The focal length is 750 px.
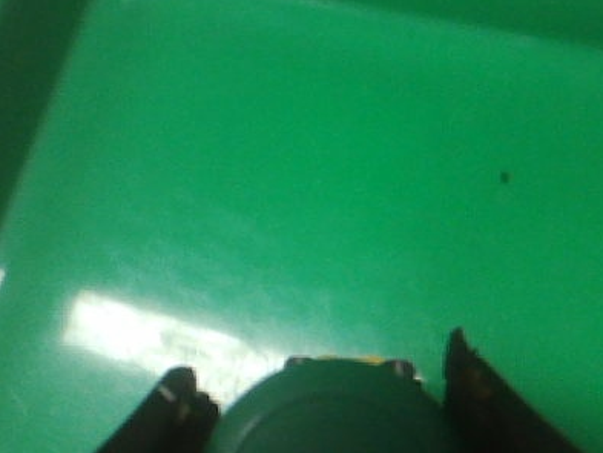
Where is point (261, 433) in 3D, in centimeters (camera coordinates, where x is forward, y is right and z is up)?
(9.4, -0.5, -2.6)

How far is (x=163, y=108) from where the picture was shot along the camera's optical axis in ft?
0.776

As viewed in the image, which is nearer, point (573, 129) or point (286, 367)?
point (286, 367)

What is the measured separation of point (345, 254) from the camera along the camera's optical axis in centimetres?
21.7

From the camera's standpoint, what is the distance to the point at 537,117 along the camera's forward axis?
22.0 cm

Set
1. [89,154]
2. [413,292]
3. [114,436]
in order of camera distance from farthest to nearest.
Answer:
[89,154] > [413,292] > [114,436]

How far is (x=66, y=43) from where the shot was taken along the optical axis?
24.3cm

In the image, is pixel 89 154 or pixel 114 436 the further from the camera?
pixel 89 154

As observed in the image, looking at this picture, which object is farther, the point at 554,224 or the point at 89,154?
the point at 89,154

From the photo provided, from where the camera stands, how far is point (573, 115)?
0.219 m

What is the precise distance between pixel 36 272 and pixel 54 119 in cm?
4.9

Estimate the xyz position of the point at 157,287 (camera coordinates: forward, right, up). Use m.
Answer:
(0.220, -0.042, -0.018)

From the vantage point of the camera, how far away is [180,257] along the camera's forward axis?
0.729 ft

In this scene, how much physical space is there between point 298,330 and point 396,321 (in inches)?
1.09

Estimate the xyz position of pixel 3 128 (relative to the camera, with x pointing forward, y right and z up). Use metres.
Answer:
(0.227, -0.089, 0.029)

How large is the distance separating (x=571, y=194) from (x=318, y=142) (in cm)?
7.4

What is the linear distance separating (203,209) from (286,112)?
3.9cm

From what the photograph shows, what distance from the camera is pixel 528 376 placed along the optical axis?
202 mm

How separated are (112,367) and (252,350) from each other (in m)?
0.040

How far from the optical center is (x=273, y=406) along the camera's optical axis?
96mm

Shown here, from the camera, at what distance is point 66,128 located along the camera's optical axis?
238mm

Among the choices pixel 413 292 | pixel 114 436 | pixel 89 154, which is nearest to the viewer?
pixel 114 436

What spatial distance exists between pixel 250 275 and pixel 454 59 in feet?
0.295
